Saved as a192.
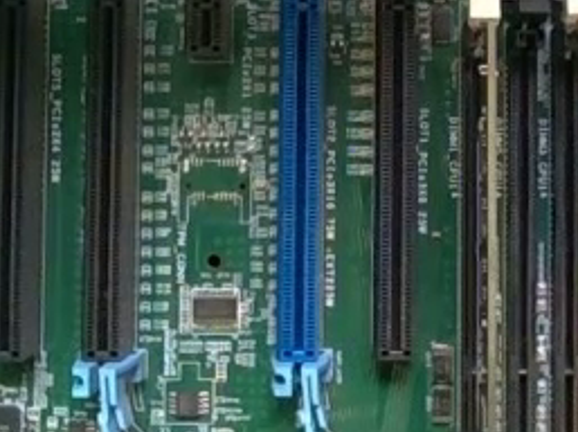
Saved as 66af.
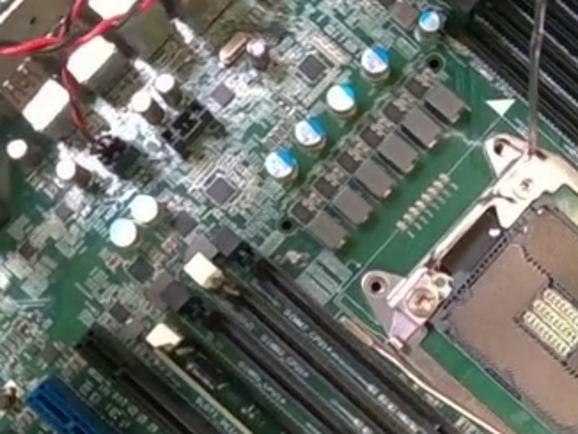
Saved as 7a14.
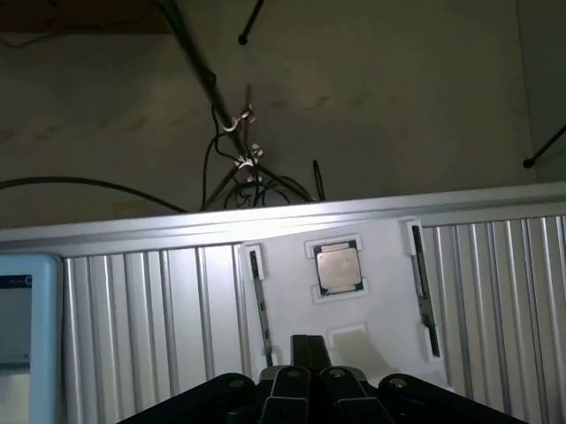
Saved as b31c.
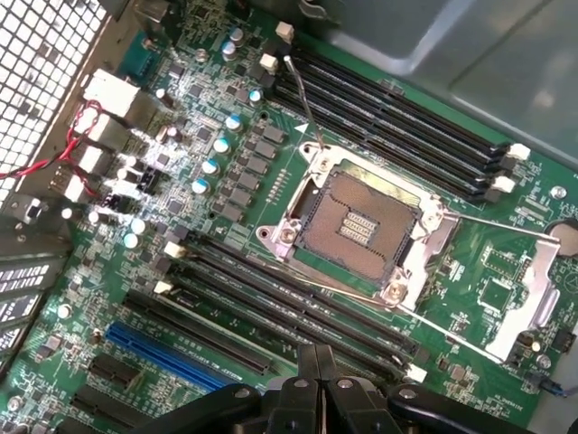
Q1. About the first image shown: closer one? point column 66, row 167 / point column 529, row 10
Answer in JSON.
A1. {"answer": "point column 529, row 10"}

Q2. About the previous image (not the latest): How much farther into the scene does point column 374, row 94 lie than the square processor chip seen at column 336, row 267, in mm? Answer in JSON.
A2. {"answer_mm": 920}

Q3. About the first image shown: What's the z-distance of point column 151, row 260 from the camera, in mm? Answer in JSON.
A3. {"answer_mm": 205}

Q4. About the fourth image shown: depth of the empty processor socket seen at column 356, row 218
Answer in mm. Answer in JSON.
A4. {"answer_mm": 211}

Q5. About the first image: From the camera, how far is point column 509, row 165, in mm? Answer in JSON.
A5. {"answer_mm": 194}

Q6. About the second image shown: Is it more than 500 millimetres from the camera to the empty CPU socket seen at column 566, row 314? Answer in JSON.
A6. {"answer": false}

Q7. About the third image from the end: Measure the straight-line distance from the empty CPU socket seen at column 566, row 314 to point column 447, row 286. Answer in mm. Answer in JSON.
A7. {"answer_mm": 37}

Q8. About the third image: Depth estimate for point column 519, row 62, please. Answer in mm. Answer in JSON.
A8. {"answer_mm": 1303}

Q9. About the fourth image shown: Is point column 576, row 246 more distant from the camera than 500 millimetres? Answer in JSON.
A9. {"answer": false}

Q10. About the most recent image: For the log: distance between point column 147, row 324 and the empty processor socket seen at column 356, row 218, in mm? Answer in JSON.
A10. {"answer_mm": 138}

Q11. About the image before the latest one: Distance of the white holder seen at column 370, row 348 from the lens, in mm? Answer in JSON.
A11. {"answer_mm": 313}

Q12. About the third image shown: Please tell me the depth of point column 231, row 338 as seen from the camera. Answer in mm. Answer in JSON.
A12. {"answer_mm": 375}

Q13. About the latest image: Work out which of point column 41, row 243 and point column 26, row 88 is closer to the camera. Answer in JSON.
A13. {"answer": "point column 26, row 88"}

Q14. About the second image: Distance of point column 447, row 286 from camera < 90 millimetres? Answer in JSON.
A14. {"answer": false}

